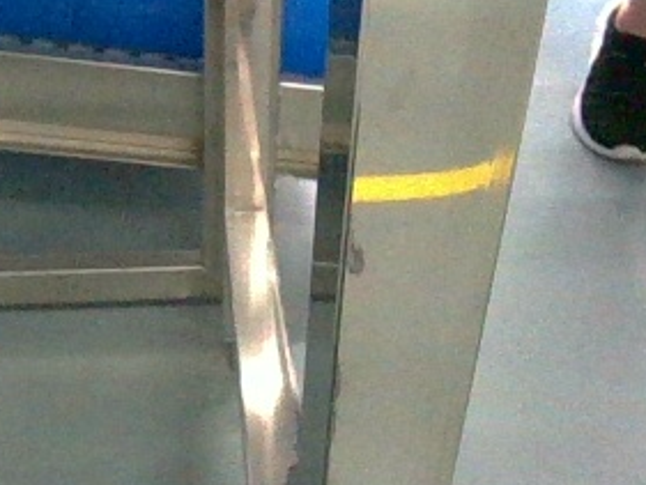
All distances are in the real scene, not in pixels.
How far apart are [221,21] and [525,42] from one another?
1.965 feet

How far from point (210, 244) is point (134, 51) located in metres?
0.20

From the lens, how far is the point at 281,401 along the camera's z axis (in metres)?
0.65

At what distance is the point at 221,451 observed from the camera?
0.83 metres

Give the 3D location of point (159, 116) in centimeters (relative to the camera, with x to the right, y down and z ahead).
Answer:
(-15.6, -12.1, 86.6)

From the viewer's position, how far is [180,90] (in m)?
0.85

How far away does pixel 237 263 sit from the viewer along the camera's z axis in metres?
0.76

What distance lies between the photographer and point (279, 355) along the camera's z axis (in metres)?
0.68

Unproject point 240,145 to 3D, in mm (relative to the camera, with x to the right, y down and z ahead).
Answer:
(-70, -81, 772)

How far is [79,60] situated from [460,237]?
668mm

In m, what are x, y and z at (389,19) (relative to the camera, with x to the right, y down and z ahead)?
(0.013, -0.046, 0.189)

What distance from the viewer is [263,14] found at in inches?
28.29

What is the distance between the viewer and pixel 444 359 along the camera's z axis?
9.70 inches

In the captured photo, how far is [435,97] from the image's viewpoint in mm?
201

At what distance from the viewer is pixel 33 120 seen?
84.7 cm

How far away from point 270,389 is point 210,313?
333mm
